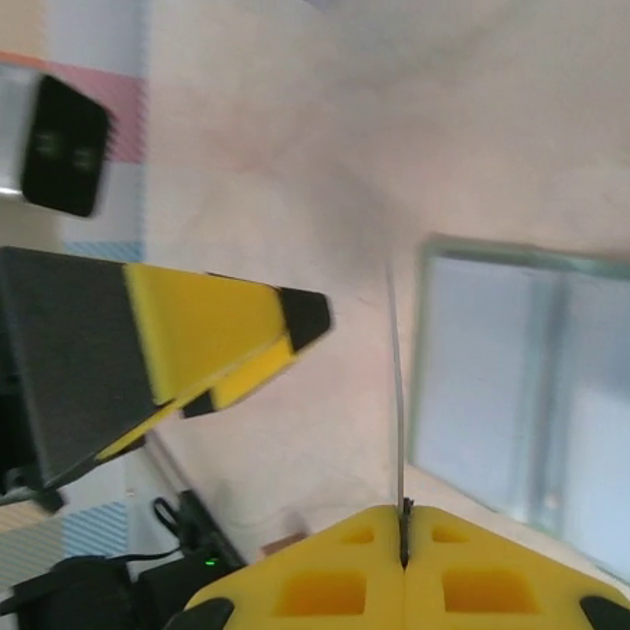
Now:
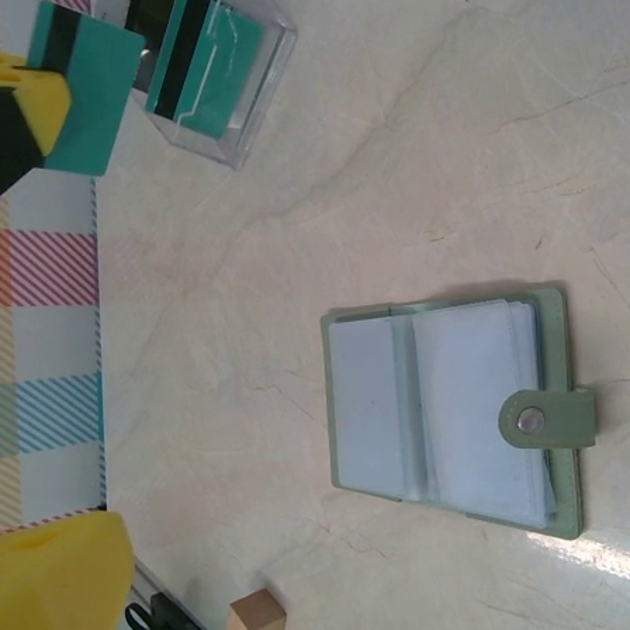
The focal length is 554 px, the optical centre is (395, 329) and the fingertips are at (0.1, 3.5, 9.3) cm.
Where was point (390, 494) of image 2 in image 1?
[484, 500]
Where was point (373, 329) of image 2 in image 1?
[499, 279]
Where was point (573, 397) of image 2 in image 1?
out of view
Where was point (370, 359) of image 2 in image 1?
[488, 320]
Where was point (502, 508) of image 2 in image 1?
out of view
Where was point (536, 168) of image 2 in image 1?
out of view
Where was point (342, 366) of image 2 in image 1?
[442, 318]
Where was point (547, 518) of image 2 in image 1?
out of view
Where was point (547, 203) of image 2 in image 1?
out of view
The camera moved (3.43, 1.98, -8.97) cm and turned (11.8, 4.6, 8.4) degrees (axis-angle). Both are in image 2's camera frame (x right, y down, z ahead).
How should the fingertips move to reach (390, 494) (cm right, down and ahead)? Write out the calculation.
In image 1: (484, 500)
Lens distortion: small
Without the rotation = (484, 500) rotated by (-11.8, -4.6, -8.4) degrees = (479, 619)
Parallax in y = 619 − 494 = 125 px
Pixels from centre = 619 − 329 = 290 px
Depth = (focal length × move down − pixels from centre × move ahead) ÷ parallax = (554 × 1.98 − 290 × (-8.97)) ÷ 125 = (1096.92 − (-2601.3)) ÷ 125 = 3698.22 ÷ 125 = 29.6 cm
Right of the camera = (x − centre x) × depth ÷ focal length = (390 − 395) × 29.6 ÷ 554 = -0.3 cm
Down from the camera = (y − centre y) × depth ÷ focal length = (494 − 329) × 29.6 ÷ 554 = 8.8 cm
Offset = (right, down, depth) − fingertips = (-0.3, 8.8, 29.6) − (0.1, 3.5, 9.3) = (-0.4, 5.3, 20.3) cm
If I closed now, would that point be between the fingertips? no
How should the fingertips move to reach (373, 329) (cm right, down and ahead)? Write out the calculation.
In image 1: (499, 279)
Lens distortion: small
Without the rotation = (499, 279) rotated by (-11.8, -4.6, -8.4) degrees = (454, 382)
Parallax in x = 454 − 373 = 81 px
Pixels from centre = 454 − 395 = 59 px
Depth = (focal length × move right − pixels from centre × move ahead) ÷ parallax = (554 × 3.43 − 59 × (-8.97)) ÷ 81 = (1900.22 − (-529.23)) ÷ 81 = 2429.45 ÷ 81 = 30.0 cm
Right of the camera = (x − centre x) × depth ÷ focal length = (373 − 395) × 30.0 ÷ 554 = -1.2 cm
Down from the camera = (y − centre y) × depth ÷ focal length = (329 − 329) × 30.0 ÷ 554 = 0.0 cm
Offset = (right, down, depth) − fingertips = (-1.2, 0.0, 30.0) − (0.1, 3.5, 9.3) = (-1.3, -3.5, 20.7) cm
If I closed now, would that point be between the fingertips? no
